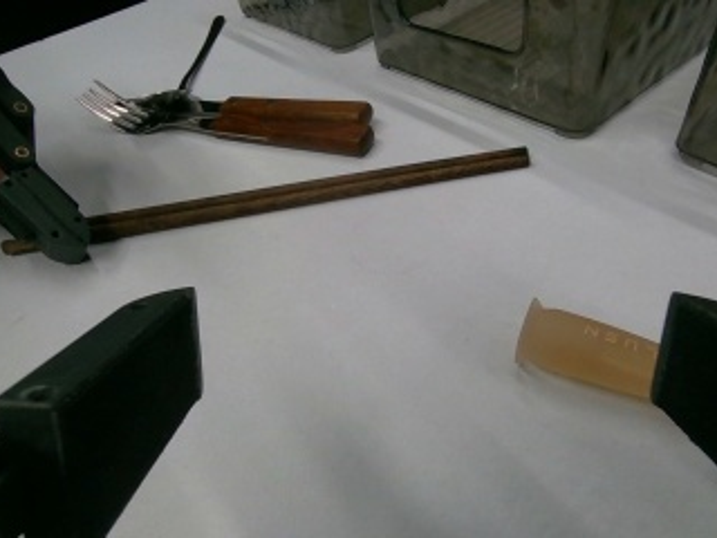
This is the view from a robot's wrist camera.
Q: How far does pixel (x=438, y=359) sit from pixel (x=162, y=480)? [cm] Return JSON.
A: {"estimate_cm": 9.2}
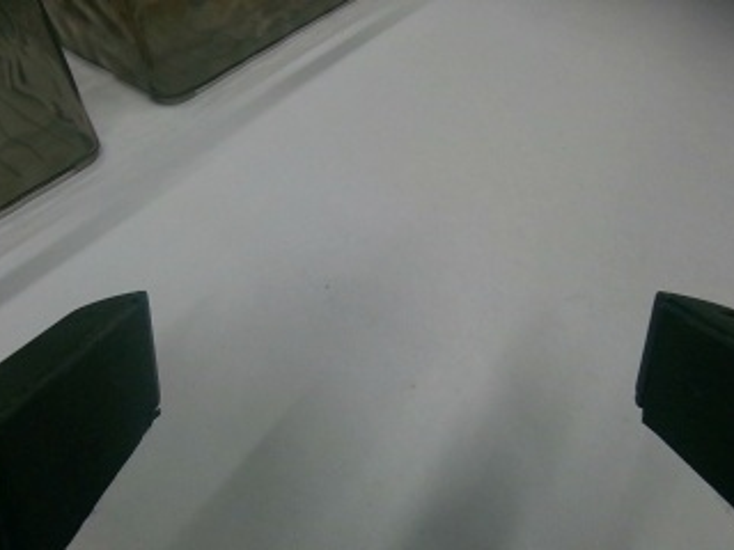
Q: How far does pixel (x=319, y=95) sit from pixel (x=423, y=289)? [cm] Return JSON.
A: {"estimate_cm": 10.6}
